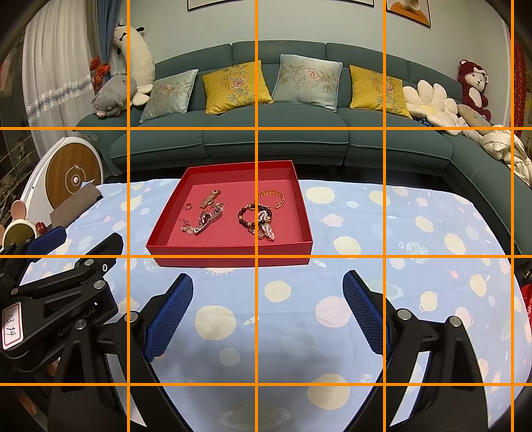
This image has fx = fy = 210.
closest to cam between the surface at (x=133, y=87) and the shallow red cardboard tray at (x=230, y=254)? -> the shallow red cardboard tray at (x=230, y=254)
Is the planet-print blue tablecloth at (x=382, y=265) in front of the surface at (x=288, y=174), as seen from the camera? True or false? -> true
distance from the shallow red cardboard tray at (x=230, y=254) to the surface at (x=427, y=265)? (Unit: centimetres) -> about 32.0 cm
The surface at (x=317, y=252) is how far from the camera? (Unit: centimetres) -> about 30.3 cm
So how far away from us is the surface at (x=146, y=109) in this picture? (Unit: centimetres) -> about 116.3 cm
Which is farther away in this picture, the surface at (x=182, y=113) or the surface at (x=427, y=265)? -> the surface at (x=182, y=113)
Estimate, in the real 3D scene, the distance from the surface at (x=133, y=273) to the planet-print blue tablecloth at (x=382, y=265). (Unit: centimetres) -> about 40.1 cm
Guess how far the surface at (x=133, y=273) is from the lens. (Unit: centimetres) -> about 28.2 cm
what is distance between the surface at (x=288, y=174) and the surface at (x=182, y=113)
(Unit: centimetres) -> about 108.1 cm
